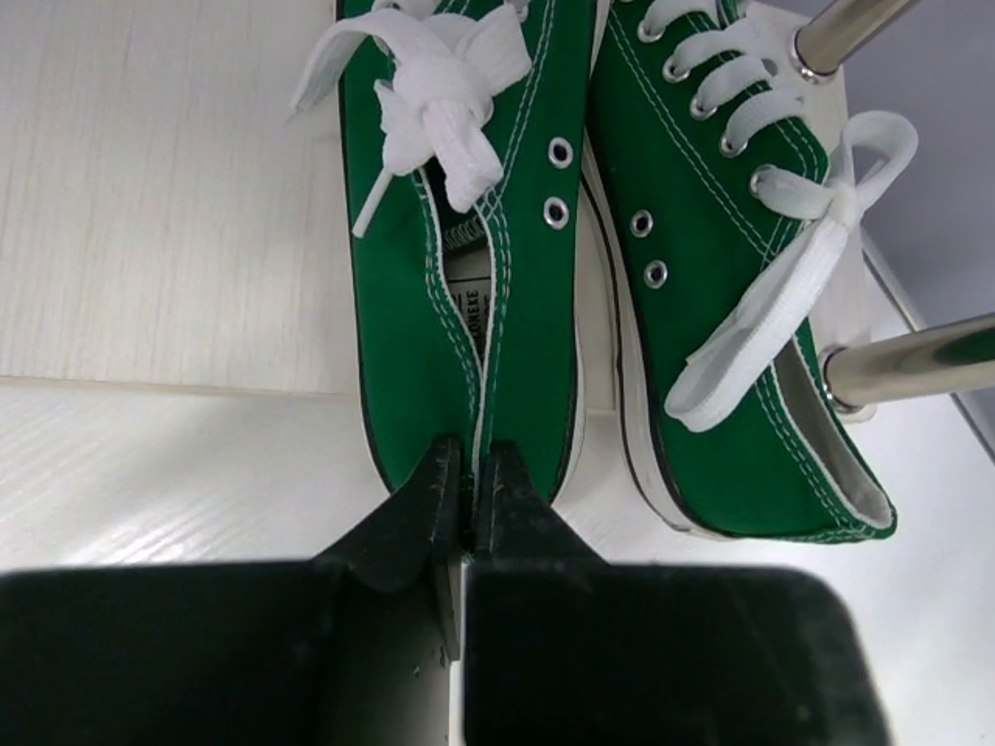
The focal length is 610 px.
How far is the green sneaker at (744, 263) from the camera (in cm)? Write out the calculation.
Real span ≈ 15.8 cm
Opposite edges: (729, 535), (757, 32)
Span in the image = √((757 - 729)² + (535 - 32)²) = 504 px
Depth = focal length × real span / span in the image = 610 × 15.8 / 504 = 19.1 cm
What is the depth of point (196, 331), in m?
0.18
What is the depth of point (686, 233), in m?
0.18
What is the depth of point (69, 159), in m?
0.18
